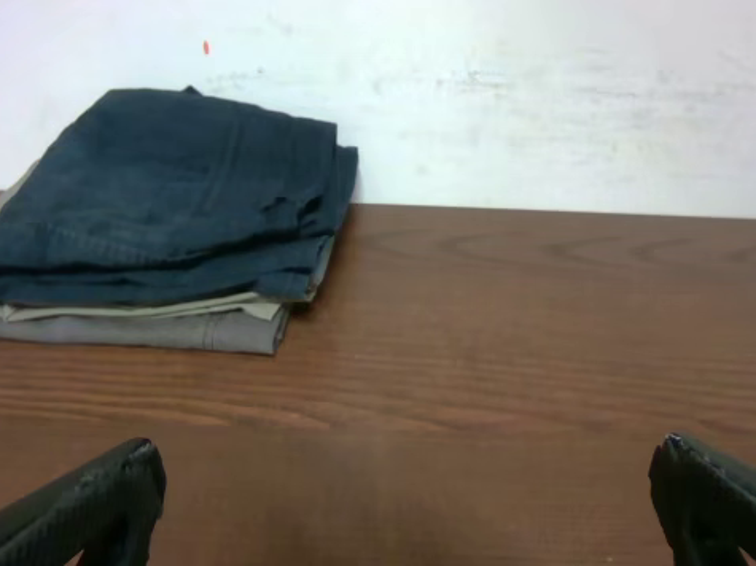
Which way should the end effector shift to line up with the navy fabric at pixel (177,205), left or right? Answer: The navy fabric at pixel (177,205)? left.
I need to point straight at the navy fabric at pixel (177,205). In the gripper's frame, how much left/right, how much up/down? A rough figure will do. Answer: It's 18 centimetres left and 5 centimetres down.
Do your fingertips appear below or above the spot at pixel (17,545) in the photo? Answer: In the photo, the fingertips are above the spot at pixel (17,545).
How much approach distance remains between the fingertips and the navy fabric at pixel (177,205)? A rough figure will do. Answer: That'd be 32 centimetres.
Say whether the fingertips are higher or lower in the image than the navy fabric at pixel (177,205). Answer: The fingertips are lower in the image.
